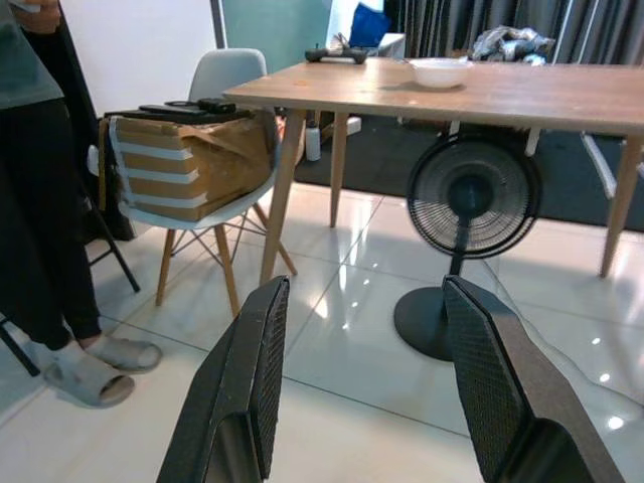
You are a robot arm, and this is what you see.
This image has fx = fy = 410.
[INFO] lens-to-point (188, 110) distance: 1.067 metres
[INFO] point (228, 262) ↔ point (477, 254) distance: 0.678 metres
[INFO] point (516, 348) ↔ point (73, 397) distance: 1.291 metres
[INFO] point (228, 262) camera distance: 1.191 metres
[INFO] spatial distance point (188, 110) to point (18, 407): 0.886 metres
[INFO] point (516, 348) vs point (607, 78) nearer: point (516, 348)
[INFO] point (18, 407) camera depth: 1.070 metres
